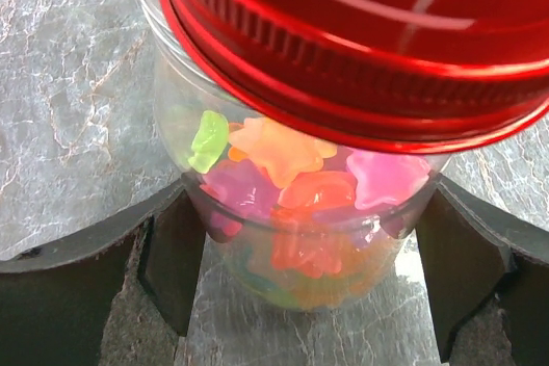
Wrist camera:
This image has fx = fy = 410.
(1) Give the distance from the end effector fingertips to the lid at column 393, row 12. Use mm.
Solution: about 110 mm
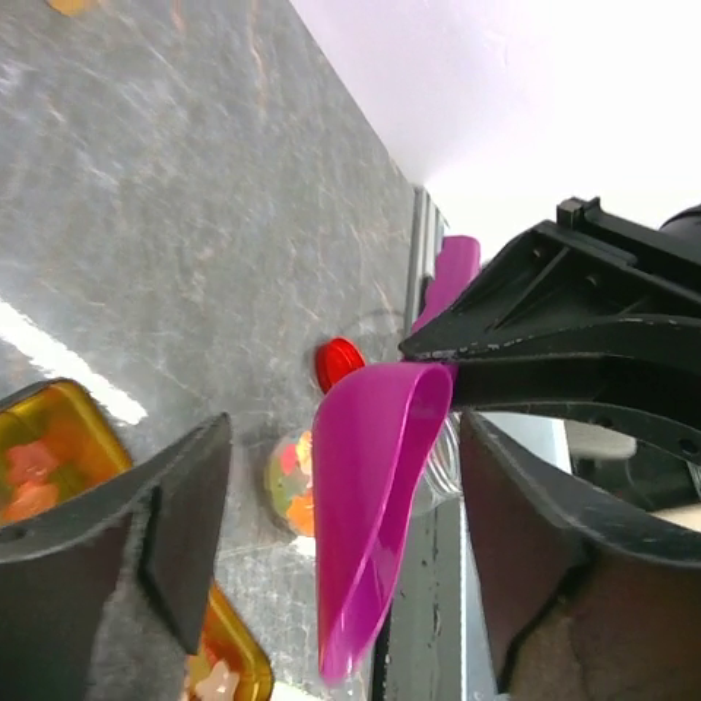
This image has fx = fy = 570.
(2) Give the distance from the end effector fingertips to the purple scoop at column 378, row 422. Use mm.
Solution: about 44 mm
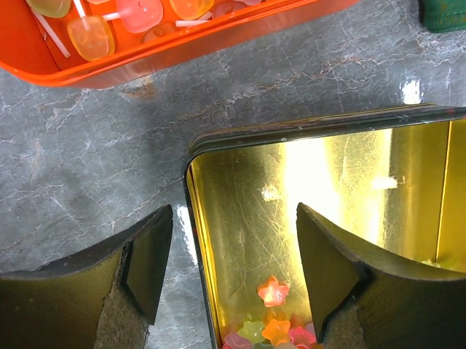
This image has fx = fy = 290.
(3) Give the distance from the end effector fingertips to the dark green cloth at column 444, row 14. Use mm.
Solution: about 156 mm
